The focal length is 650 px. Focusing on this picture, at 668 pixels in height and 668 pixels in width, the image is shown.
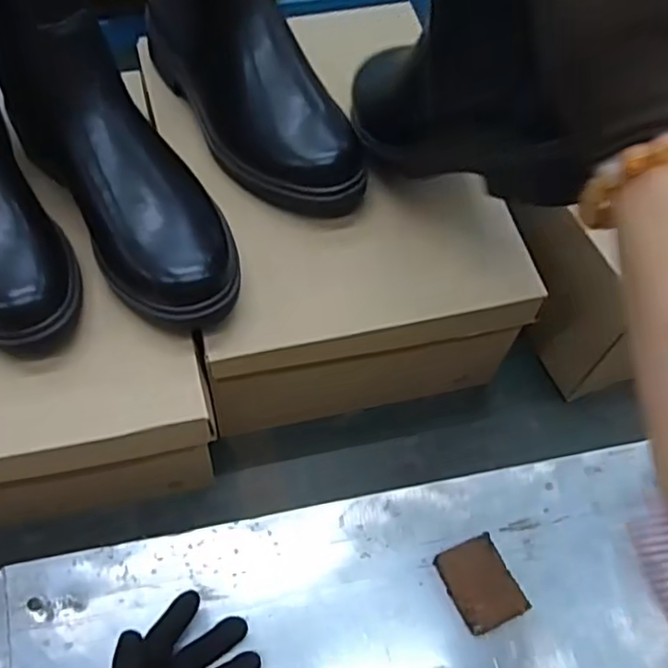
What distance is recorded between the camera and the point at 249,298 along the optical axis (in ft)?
1.619

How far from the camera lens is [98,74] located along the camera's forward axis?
440 millimetres

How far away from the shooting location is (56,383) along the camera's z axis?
17.70 inches

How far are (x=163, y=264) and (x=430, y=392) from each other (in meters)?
0.260

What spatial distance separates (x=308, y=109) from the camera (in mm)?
518

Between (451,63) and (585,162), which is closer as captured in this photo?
(585,162)

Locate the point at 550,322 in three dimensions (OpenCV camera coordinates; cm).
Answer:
(19.8, -0.3, 62.8)

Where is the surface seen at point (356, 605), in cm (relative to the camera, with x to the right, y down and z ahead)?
(1.8, 20.8, 46.8)

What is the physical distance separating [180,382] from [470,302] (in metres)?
0.223

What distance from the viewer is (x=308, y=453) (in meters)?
0.568

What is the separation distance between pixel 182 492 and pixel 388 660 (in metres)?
0.212

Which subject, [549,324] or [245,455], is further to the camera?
[549,324]

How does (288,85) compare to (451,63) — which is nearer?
(451,63)

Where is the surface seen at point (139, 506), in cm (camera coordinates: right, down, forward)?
(-15.8, 14.1, 50.5)

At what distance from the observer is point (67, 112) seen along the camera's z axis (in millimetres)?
434

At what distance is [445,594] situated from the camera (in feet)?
1.569

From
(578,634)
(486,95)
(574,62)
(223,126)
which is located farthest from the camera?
(223,126)

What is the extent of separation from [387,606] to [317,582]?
0.185ft

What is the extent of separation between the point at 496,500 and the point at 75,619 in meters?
0.343

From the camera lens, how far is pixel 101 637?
0.441 m

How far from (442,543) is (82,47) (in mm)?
415

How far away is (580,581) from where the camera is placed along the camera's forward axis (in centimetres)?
49.4

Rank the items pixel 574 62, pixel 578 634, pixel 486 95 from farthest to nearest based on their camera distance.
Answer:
pixel 578 634 → pixel 486 95 → pixel 574 62
